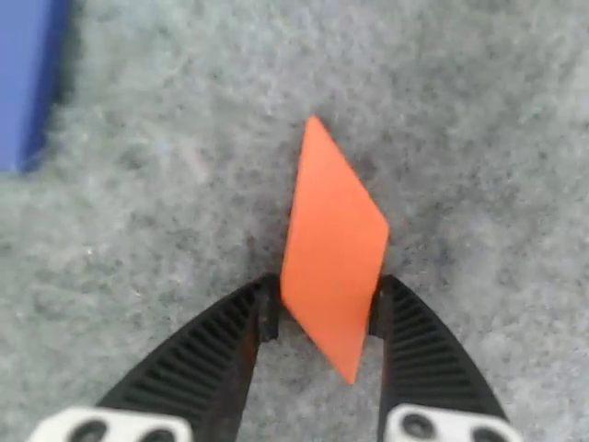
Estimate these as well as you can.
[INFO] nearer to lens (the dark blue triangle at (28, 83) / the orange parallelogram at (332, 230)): the dark blue triangle
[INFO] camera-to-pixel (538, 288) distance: 13.7 cm
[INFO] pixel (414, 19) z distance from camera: 11.1 cm
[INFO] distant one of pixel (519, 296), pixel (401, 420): pixel (519, 296)
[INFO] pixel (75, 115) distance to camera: 10.5 cm
